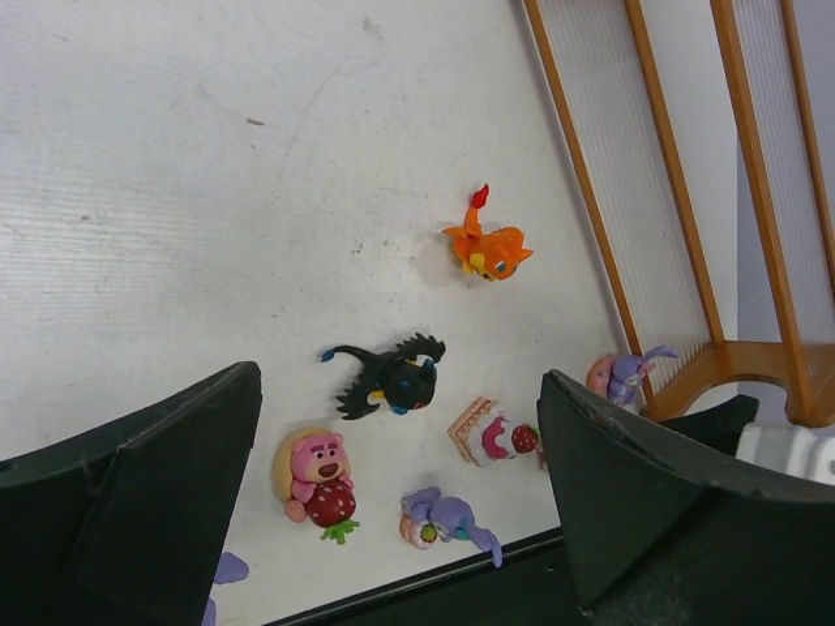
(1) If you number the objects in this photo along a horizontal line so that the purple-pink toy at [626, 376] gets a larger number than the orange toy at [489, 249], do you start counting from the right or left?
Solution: Left
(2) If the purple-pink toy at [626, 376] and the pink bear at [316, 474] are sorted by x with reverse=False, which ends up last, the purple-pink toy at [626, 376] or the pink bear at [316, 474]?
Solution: The purple-pink toy
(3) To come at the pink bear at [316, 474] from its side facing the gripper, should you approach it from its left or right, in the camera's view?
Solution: Right
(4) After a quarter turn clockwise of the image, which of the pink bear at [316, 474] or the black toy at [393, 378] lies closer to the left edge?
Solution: The pink bear
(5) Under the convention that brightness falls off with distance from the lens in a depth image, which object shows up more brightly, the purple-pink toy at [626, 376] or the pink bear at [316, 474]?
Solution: The pink bear
